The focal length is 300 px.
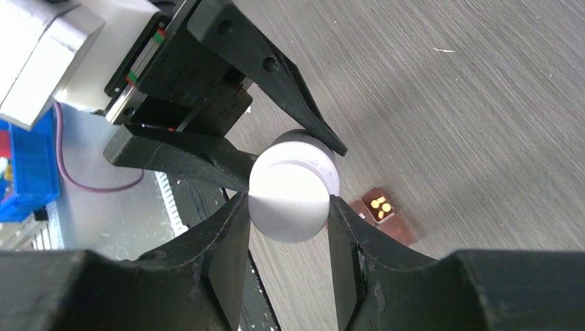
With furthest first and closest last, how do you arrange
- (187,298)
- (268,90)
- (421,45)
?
(421,45)
(268,90)
(187,298)

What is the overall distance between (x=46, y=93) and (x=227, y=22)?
77 mm

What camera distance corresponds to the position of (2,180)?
72.5 centimetres

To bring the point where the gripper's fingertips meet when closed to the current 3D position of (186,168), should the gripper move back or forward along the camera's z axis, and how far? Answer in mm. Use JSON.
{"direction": "forward", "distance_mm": 27}

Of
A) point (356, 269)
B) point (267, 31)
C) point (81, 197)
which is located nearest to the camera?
point (356, 269)

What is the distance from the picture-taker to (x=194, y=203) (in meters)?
0.520

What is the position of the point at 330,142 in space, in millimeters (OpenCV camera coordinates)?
(23, -16, 194)

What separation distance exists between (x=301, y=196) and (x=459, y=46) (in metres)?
0.339

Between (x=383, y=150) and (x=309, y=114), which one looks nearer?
(x=309, y=114)

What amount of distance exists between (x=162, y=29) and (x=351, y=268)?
0.135 metres

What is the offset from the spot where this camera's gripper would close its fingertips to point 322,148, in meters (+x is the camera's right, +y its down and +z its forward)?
(0.019, -0.027, 0.019)

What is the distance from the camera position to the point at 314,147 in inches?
6.22

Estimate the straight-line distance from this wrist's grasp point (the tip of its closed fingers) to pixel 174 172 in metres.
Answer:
0.073

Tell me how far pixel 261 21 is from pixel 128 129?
427mm

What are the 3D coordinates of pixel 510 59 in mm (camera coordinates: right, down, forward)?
(247, -122, 336)

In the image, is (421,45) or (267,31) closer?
(421,45)

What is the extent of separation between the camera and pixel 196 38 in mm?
146

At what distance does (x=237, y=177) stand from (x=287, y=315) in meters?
0.311

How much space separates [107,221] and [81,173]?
158mm

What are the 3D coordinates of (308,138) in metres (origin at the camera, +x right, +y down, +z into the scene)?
(0.008, -0.017, 0.177)

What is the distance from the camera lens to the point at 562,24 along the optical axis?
1.044 ft

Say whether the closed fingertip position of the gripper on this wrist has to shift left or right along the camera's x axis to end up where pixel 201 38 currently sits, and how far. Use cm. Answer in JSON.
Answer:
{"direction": "left", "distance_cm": 3.8}

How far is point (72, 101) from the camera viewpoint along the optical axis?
0.140m

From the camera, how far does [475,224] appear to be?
0.333m

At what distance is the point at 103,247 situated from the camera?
2.040 ft

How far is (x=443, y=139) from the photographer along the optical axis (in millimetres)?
358

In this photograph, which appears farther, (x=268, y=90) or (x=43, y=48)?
(x=268, y=90)
